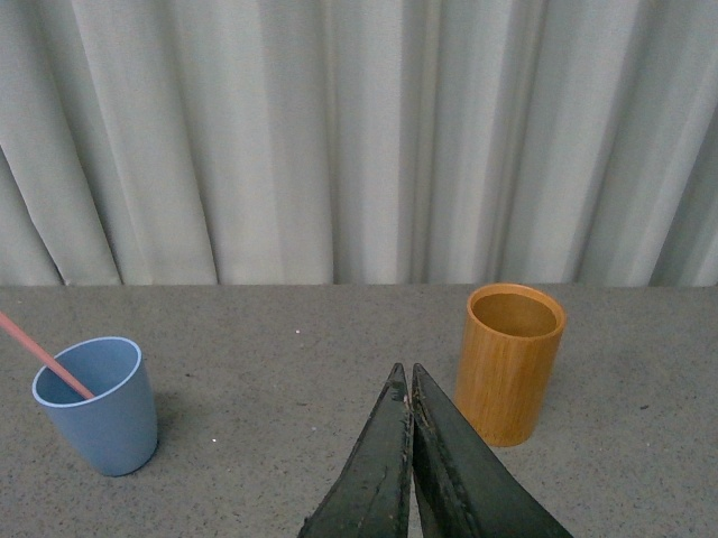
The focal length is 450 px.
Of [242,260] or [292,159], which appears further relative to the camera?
[242,260]

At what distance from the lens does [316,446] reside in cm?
41.0

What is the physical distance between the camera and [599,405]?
0.451 meters

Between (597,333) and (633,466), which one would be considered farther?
(597,333)

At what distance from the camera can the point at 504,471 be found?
0.069m

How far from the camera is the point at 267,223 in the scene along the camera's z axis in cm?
59.8

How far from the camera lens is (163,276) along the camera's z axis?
643mm

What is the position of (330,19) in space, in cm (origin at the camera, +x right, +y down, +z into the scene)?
(-3.3, -28.9, 50.1)

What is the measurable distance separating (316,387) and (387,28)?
1.300ft

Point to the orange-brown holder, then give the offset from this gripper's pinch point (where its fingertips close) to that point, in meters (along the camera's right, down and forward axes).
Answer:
(511, 361), offset (0.115, 0.048, 0.261)

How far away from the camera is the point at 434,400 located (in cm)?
8.5

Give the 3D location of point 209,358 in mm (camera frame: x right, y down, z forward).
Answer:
(-174, 97, 515)

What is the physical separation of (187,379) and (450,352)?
0.296m

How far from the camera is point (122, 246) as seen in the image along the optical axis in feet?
2.075

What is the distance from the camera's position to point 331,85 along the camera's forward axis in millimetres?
545

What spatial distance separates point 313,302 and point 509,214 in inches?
12.27

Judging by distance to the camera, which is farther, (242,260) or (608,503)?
(242,260)

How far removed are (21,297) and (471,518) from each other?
747mm
